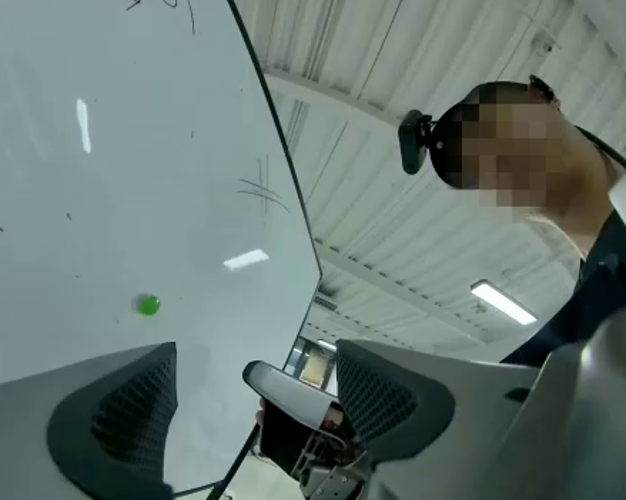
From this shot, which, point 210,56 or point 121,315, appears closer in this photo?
point 121,315

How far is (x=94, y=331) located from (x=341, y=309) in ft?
13.61

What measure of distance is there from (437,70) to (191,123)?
1.60 metres

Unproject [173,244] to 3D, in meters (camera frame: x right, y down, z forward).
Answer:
(-0.201, -0.007, 0.269)

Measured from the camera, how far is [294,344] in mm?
816

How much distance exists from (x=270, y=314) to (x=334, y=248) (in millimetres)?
2279

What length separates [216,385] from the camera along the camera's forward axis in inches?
15.88

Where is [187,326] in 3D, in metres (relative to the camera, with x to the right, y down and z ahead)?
(-0.206, 0.135, 0.313)

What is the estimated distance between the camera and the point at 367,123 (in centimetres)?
135.0

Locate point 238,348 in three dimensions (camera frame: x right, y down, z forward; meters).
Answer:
(-0.168, 0.239, 0.468)

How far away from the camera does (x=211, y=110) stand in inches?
11.49

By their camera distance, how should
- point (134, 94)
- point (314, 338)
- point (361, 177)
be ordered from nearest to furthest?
point (134, 94) < point (361, 177) < point (314, 338)

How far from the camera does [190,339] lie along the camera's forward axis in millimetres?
321

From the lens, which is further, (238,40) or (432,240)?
(432,240)

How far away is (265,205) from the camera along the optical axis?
1.616 ft

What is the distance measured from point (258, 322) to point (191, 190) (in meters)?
0.39

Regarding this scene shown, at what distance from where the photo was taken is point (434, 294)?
285.7 centimetres

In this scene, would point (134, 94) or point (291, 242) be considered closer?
point (134, 94)

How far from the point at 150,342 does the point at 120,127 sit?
30.0cm

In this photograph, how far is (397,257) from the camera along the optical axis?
2.56 metres

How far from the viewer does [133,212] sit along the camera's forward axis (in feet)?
0.67

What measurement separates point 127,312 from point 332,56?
5.688 feet

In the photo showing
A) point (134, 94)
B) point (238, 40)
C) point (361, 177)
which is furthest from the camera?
point (361, 177)
